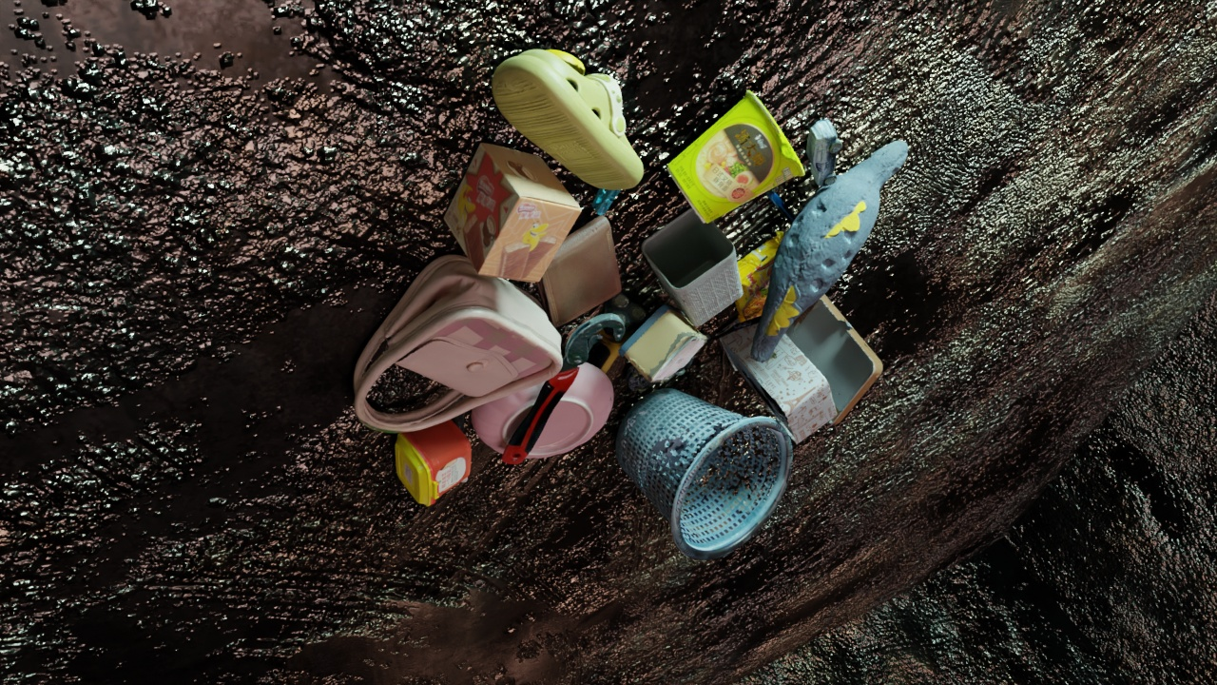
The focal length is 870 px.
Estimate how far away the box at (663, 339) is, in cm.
112.8
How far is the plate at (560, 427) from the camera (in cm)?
114.7
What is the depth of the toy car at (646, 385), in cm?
125.0
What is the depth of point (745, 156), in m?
0.915
